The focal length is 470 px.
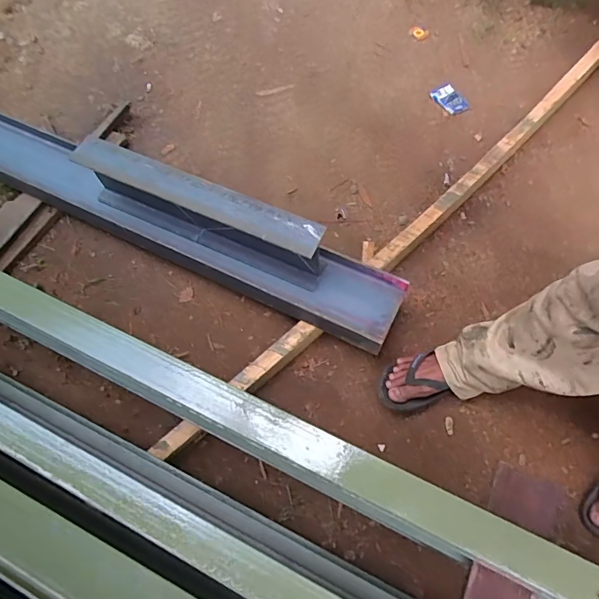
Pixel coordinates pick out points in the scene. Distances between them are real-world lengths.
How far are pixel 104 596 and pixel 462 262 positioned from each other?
3.167 feet

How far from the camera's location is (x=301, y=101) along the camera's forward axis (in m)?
1.39

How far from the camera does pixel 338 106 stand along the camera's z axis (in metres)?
1.38

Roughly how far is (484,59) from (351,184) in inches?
25.75

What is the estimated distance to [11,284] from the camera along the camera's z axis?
76.7 centimetres

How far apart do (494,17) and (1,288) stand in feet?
5.35

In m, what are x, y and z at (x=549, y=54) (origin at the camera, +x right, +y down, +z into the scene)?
(0.777, -0.762, 1.451)

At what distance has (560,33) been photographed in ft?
4.94

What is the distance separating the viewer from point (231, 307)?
3.607 feet

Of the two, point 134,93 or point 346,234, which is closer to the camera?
point 346,234

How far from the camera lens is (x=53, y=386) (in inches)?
41.14

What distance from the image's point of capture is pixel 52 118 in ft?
4.46

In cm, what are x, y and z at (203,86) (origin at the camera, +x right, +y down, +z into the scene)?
(-28.8, -63.8, 139.7)

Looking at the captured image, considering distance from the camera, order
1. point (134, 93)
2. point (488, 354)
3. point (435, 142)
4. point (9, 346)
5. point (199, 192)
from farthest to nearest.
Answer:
1. point (134, 93)
2. point (435, 142)
3. point (9, 346)
4. point (199, 192)
5. point (488, 354)

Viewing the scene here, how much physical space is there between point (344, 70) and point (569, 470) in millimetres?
1220

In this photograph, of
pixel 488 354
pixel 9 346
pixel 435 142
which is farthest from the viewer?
pixel 435 142

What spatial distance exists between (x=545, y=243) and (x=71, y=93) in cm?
141.2

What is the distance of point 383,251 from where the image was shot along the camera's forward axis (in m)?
1.08

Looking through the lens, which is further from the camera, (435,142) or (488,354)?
(435,142)

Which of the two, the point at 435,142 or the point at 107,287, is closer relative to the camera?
the point at 107,287

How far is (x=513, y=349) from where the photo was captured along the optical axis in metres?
0.82

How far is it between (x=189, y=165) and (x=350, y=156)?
1.464 ft

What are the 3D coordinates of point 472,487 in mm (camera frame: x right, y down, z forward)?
(338, 368, 913)
